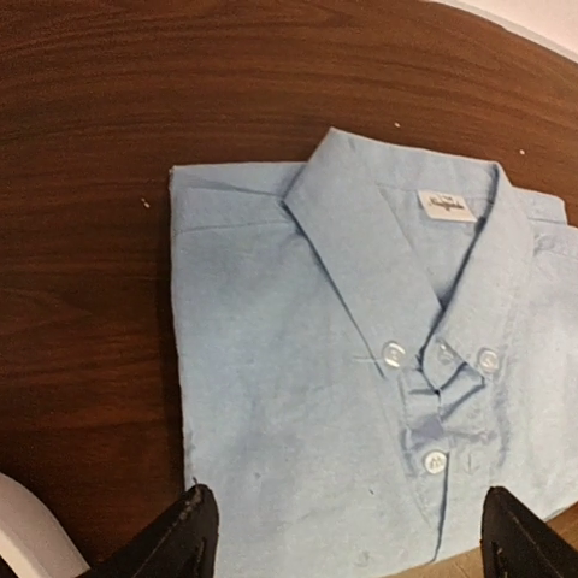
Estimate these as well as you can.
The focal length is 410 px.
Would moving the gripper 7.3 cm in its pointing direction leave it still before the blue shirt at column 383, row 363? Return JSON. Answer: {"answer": true}
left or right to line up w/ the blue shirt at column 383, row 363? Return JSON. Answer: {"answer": "right"}
